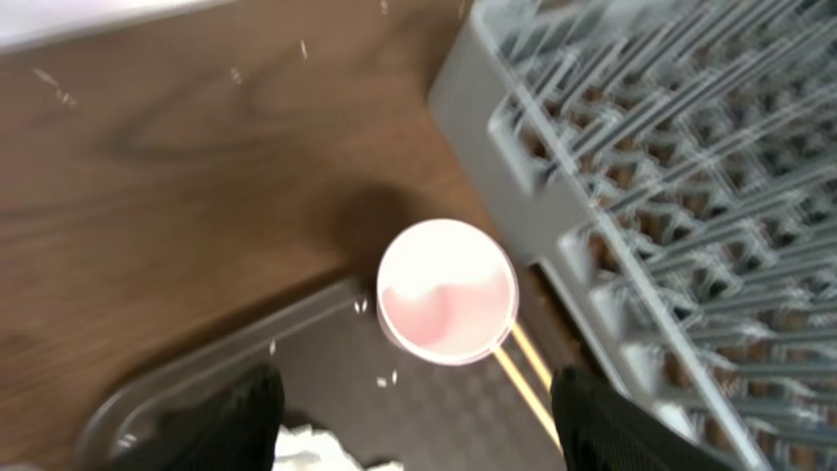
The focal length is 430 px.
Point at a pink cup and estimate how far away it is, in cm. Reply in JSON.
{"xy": [449, 295], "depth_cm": 28.5}
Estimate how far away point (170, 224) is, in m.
0.289
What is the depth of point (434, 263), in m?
0.274
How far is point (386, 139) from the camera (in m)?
0.346
